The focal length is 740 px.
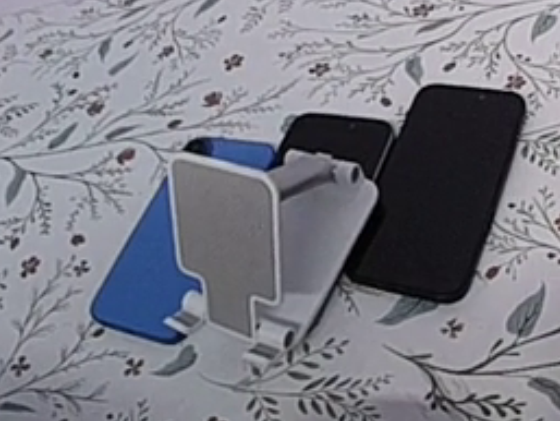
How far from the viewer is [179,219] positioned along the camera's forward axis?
365mm

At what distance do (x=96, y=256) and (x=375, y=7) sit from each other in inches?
10.77

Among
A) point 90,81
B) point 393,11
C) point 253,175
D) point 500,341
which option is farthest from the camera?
point 90,81

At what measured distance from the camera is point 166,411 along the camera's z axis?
38.4cm

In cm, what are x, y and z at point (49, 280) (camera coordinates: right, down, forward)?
(-15.3, 4.5, 47.5)

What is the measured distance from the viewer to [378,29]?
52.5 cm

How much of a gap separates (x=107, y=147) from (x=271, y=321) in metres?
0.230

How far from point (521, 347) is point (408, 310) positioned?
2.48 inches

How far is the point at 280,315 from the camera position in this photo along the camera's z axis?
0.377 meters

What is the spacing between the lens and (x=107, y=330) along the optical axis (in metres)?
0.432

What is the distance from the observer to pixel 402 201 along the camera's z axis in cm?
41.3

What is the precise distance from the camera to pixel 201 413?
37.7 centimetres

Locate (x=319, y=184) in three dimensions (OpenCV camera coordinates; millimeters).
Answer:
(21, -14, 401)

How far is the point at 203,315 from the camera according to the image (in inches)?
15.09

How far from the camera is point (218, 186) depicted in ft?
1.114

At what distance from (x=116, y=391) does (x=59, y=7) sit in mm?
455

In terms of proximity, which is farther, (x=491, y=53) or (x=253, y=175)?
(x=491, y=53)

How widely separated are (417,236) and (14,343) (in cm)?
26.0

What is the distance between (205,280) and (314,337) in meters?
0.065

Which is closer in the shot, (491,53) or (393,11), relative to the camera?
(491,53)

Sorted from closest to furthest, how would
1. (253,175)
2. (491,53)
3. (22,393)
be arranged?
(253,175)
(22,393)
(491,53)

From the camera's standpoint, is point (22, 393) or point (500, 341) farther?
point (22, 393)

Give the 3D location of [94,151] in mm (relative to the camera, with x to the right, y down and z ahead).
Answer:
(-138, -45, 543)
